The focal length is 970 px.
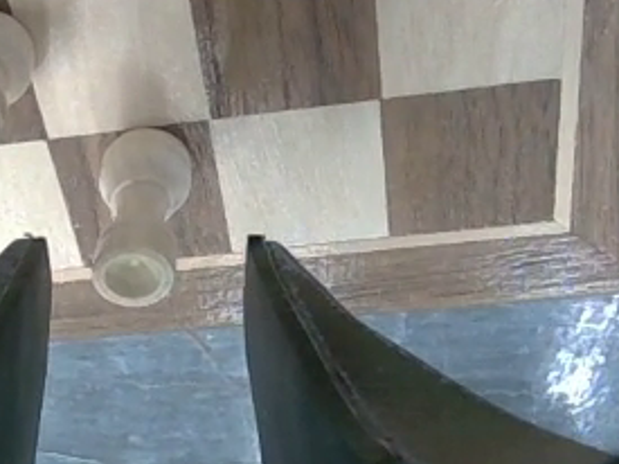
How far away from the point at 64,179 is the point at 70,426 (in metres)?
0.105

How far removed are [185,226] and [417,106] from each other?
0.160 ft

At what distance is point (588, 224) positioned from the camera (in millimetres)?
191

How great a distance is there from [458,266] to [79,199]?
0.074 metres

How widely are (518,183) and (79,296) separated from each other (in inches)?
3.46

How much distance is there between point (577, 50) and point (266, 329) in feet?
0.265

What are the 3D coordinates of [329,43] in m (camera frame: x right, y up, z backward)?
(0.003, 0.031, -0.163)

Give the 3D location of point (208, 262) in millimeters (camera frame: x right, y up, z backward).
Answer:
(-20, -6, -191)

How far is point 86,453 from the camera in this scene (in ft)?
0.875

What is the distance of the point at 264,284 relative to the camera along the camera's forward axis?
124 mm

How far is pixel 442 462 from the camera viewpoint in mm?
72

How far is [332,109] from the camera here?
171 millimetres

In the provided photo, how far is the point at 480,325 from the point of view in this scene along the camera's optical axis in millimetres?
241

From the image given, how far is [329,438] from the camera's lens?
0.081m

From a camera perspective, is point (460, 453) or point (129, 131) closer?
point (460, 453)

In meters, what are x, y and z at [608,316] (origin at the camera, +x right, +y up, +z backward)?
(0.068, -0.019, -0.240)

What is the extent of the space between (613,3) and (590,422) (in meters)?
0.134

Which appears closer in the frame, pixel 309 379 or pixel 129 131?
pixel 309 379

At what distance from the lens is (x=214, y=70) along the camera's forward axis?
164 millimetres

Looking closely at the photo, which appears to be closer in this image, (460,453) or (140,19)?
(460,453)

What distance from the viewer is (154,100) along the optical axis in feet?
0.549
